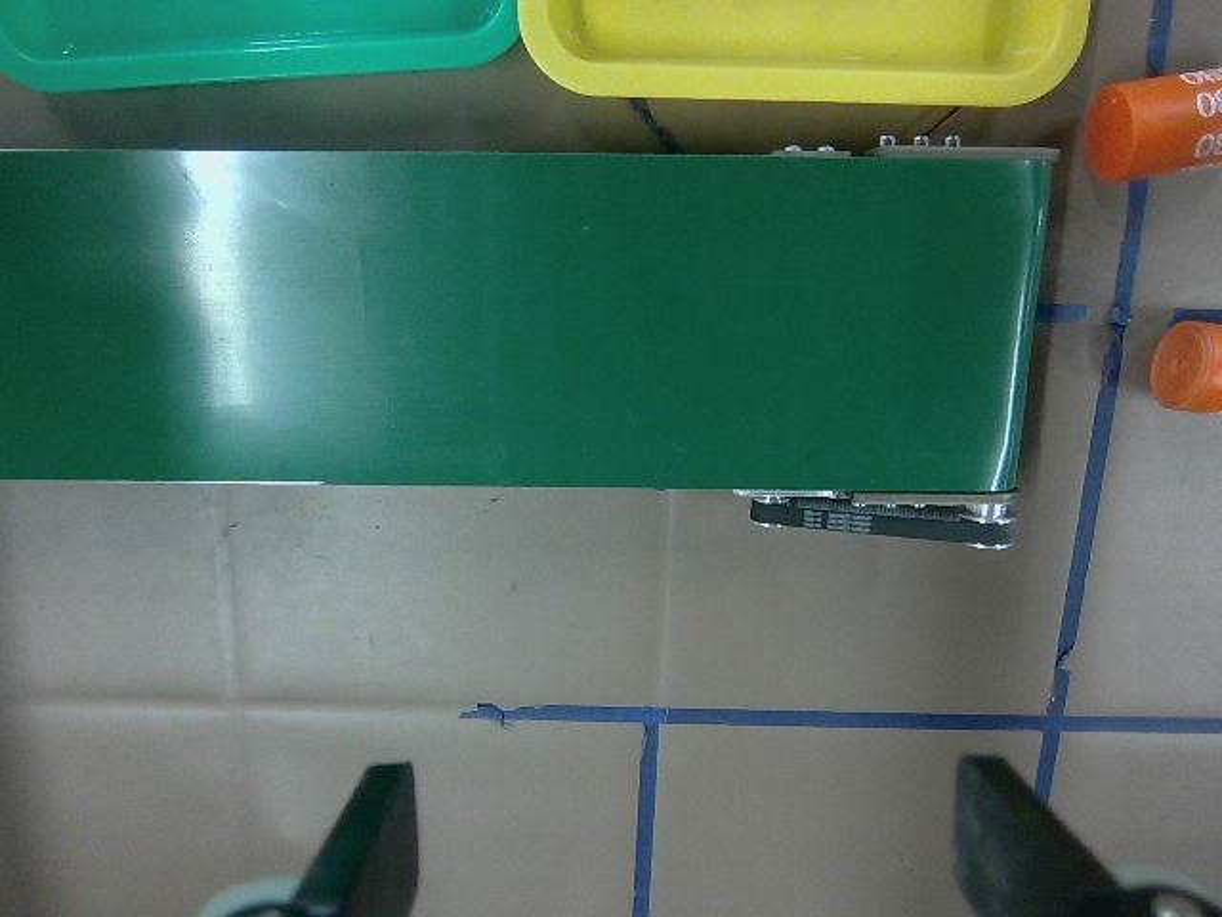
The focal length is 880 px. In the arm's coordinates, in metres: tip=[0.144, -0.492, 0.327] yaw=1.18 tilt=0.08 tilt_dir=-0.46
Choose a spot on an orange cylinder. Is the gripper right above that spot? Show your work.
Orange cylinder: at (1156, 125)
Where the gripper would land: (645, 487)
Gap right in the picture ≈ 0.237 m
Gap up in the picture ≈ 0.163 m
Picture right, in the arm's axes = (cos(yaw), sin(yaw)) = (cos(1.18), sin(1.18)) = (0.381, 0.925)
Picture up, in the arm's axes = (-sin(yaw), cos(yaw)) = (-0.925, 0.381)
Move = gap right × picture right + gap up × picture up = 0.237 × (0.381, 0.925) + 0.163 × (-0.925, 0.381) = (-0.060, 0.281) m
Target = tip + move = (0.144, -0.492) + (-0.060, 0.281) = (0.084, -0.211) m
Length of the move = √((-0.060)² + 0.281²) = 0.287 m
Lined up (within 0.02 m)? 0.287 ≥ 0.02, so no
